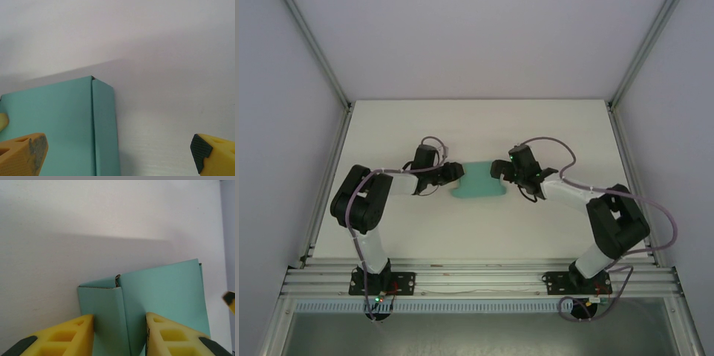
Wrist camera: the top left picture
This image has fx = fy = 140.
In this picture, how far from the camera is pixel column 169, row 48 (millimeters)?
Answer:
163
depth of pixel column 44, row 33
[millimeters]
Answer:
245
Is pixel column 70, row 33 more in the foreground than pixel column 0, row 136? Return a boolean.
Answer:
false
